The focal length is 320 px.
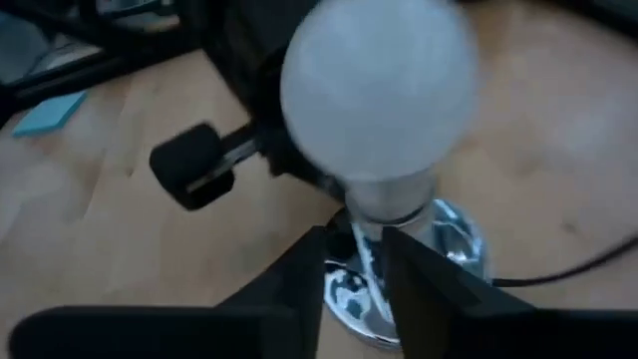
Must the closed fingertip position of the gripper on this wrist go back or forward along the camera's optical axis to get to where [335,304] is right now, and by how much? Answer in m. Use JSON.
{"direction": "forward", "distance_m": 0.083}

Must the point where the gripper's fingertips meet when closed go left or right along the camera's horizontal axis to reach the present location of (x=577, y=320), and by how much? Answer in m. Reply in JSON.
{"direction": "right", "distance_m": 0.017}

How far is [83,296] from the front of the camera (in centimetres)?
24.1

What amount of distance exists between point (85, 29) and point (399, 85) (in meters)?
0.53

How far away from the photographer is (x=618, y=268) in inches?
6.75

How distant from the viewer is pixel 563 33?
30.6 cm

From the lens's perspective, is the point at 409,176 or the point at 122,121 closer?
the point at 409,176

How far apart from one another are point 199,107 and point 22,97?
335 mm

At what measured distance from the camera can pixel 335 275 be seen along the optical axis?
8.01 inches

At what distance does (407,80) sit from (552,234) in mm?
168

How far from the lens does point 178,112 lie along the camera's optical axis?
1.251 ft

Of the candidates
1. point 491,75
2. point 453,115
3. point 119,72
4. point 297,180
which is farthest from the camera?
point 119,72

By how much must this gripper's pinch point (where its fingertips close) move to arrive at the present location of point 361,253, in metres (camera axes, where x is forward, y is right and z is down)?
(0.093, 0.014, 0.027)

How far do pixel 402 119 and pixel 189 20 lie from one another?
7.20 inches

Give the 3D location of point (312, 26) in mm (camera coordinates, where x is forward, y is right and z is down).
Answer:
(89, -2, -43)

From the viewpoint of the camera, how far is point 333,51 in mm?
85

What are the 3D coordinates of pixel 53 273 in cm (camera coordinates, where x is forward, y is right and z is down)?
(26.3, -22.0, 7.6)

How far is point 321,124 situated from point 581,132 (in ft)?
0.77

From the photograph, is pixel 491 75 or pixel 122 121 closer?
pixel 491 75

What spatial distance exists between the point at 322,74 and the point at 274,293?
57 mm

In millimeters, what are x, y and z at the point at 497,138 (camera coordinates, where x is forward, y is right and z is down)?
(246, 135, -33)

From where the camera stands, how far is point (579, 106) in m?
0.25

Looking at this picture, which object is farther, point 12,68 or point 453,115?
point 12,68

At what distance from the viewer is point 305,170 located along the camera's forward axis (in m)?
0.23

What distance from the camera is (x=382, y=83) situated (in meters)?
0.08

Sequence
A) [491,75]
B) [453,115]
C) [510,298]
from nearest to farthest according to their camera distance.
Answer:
[510,298]
[453,115]
[491,75]

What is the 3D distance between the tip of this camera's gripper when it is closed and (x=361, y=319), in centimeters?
9.5
